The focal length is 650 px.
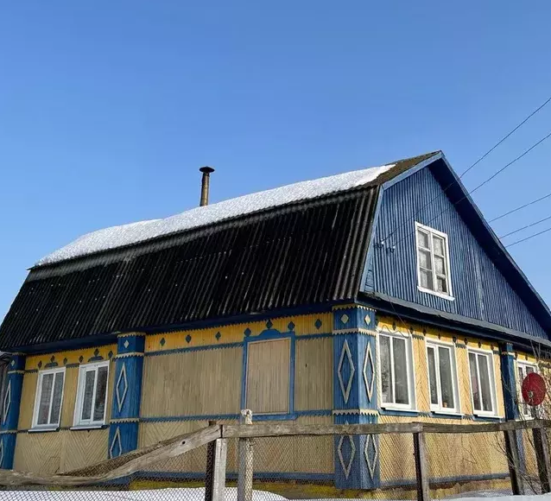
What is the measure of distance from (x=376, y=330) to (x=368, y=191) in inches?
112

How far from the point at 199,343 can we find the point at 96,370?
3751 millimetres

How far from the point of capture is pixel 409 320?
13.5 m

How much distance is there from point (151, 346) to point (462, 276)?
25.3 feet

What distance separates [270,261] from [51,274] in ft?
27.3

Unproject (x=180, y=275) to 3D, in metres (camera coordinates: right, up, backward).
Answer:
(-2.20, -0.58, -15.23)

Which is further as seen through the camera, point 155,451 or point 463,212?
point 463,212

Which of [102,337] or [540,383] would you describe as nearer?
[540,383]

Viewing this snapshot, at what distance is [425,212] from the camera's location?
1522cm

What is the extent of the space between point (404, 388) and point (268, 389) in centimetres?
277

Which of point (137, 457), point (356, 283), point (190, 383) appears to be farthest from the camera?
point (190, 383)

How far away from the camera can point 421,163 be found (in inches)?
589

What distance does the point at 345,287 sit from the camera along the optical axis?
11.7 metres

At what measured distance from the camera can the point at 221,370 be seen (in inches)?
542

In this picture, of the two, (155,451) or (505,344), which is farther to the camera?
(505,344)

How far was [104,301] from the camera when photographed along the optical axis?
16.4 metres

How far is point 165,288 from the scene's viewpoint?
49.9ft

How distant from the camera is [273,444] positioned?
12545mm

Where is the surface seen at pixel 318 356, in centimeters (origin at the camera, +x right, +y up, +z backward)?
(82, -203, -1239)

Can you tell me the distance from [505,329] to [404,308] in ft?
15.1

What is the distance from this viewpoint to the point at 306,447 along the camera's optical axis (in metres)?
12.1

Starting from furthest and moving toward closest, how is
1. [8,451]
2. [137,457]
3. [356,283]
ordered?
[8,451]
[356,283]
[137,457]

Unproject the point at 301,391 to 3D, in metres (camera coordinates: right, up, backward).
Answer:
(0.51, -2.71, -12.42)
